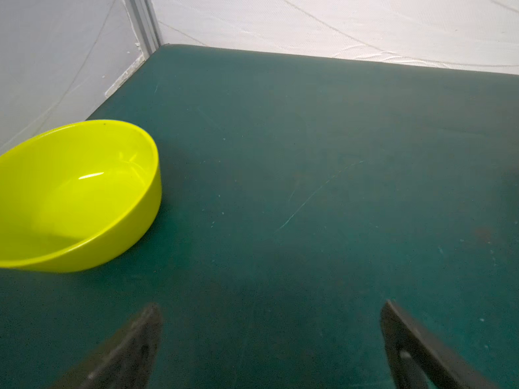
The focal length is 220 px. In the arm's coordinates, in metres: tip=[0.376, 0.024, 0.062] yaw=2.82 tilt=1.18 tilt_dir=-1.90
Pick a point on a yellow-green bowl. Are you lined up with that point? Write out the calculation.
Yellow-green bowl: at (61, 204)
Spot straight below the gripper: (269, 340)
Error right in the image ~ -0.172 m
Error up in the image ~ 0.088 m
Image right, in the arm's axes = (cos(yaw), sin(yaw)) = (cos(2.82), sin(2.82)) = (-0.949, 0.316)
Image up, in the arm's axes = (-sin(yaw), cos(yaw)) = (-0.316, -0.949)
Move = error right * image right + error up * image up = -0.172 * (-0.949, 0.316) + 0.088 * (-0.316, -0.949) = (0.135, -0.138) m
Goal = tip + move = (0.376, 0.024) + (0.135, -0.138) = (0.511, -0.114) m
Distance to move = sqrt(0.135**2 + (-0.138)**2) = 0.193 m
Lined up (within 0.02 m)? 0.193 >= 0.02, so no
